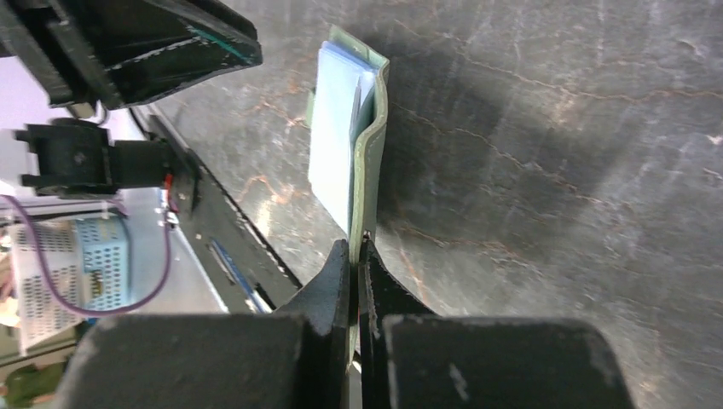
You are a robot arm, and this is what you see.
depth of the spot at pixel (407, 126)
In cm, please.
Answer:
Approximately 19.8 centimeters
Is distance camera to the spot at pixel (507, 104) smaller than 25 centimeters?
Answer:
Yes
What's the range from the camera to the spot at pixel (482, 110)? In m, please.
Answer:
Approximately 0.165 meters
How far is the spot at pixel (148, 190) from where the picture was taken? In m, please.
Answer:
Approximately 0.616 meters
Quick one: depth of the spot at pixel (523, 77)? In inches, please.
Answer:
Approximately 5.9 inches
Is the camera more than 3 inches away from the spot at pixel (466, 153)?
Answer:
Yes
